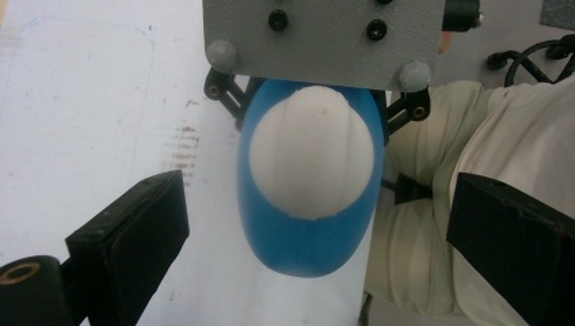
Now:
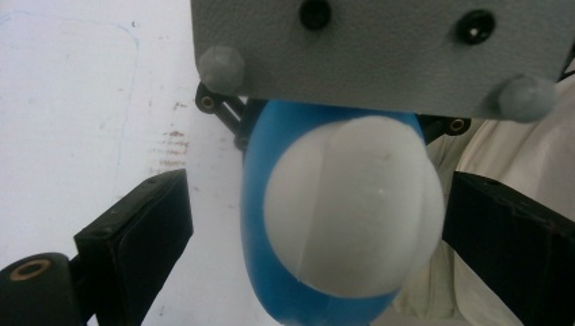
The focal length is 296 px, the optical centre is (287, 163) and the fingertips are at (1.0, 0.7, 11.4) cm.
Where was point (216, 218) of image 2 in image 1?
[224, 209]
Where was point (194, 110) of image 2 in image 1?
[205, 107]
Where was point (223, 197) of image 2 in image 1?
[230, 189]
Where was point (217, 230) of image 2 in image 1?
[225, 221]
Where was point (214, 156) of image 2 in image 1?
[223, 150]
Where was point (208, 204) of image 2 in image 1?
[217, 196]
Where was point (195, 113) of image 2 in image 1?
[206, 110]
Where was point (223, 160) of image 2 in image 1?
[230, 154]
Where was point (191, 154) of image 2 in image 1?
[202, 148]
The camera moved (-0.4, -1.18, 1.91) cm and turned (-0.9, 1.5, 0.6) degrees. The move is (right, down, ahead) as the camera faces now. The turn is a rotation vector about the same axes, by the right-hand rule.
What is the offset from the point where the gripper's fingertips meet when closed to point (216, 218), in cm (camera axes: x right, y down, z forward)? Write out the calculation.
Same point in image 1: (224, 209)
Lens distortion: small, but there's too little parallax to triangulate reliably
Estimated depth: about 33.2 cm
Right of the camera = (x - centre x) * depth / focal length = (216 - 287) * 33.2 / 296 = -8.0 cm
Down from the camera = (y - centre y) * depth / focal length = (218 - 163) * 33.2 / 296 = 6.2 cm
Offset = (right, down, depth) - fingertips = (-8.0, 6.2, 33.2) - (1.0, 0.7, 11.4) = (-9.0, 5.5, 21.8) cm
Would the fingertips close on that exact spot? no
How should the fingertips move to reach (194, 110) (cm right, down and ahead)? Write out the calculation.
Same point in image 1: (205, 107)
Lens distortion: small
Without the rotation = (205, 107) rotated by (0.9, -1.5, -0.6) degrees = (196, 103)
Parallax in y = 103 - 110 = -7 px, too small to triangulate
Estimated depth: about 33.9 cm
Right of the camera = (x - centre x) * depth / focal length = (194 - 287) * 33.9 / 296 = -10.7 cm
Down from the camera = (y - centre y) * depth / focal length = (110 - 163) * 33.9 / 296 = -6.1 cm
Offset = (right, down, depth) - fingertips = (-10.7, -6.1, 33.9) - (1.0, 0.7, 11.4) = (-11.7, -6.8, 22.5) cm
Would the fingertips close on that exact spot? no
